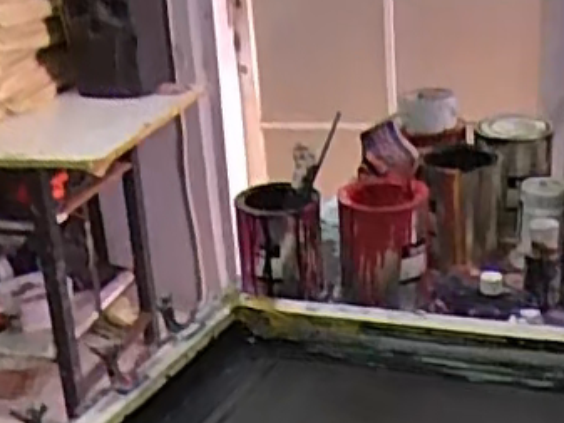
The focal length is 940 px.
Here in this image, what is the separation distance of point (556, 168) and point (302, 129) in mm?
1633

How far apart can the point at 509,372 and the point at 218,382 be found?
32.3cm

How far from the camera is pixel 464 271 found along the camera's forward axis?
1.25m

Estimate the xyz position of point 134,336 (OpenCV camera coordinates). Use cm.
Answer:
(-45.1, 38.5, 286.8)

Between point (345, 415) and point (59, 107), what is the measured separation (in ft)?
5.80

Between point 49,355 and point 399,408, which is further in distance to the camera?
point 49,355

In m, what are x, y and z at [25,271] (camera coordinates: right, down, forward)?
(-0.722, 0.170, 2.645)

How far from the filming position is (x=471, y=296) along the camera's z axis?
3.942 ft

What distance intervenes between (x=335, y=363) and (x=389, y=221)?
0.20 meters

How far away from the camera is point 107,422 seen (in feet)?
3.08

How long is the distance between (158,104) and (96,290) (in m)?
0.55

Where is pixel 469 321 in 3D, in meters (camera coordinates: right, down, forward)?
(0.207, 0.122, 1.033)

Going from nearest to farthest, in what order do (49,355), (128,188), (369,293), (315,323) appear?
(315,323) < (369,293) < (49,355) < (128,188)

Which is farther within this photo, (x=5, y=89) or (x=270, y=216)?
(x=5, y=89)

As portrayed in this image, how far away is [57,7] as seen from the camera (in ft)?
8.24

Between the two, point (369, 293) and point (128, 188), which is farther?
point (128, 188)

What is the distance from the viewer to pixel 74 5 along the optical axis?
2429 mm

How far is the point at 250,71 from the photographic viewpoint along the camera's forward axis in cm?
293.7

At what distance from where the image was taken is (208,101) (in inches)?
108.81

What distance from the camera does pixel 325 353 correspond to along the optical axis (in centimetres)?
107.6

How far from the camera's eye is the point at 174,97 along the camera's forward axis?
2.66 metres

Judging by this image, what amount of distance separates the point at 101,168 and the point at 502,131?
103.0 cm

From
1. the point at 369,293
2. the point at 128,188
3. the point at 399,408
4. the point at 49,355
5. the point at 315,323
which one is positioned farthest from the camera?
the point at 128,188
